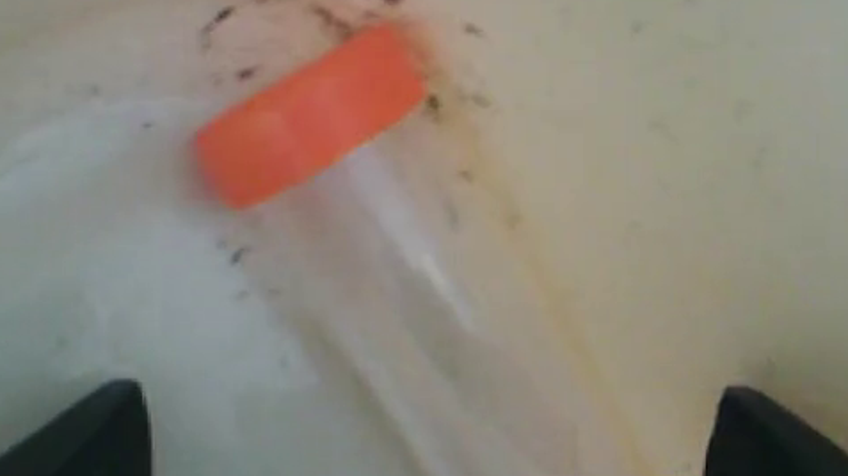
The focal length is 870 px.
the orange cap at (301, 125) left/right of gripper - left
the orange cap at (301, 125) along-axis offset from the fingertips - 0.011 m
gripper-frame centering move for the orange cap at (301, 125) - left: 0.018 m, then up: 0.042 m
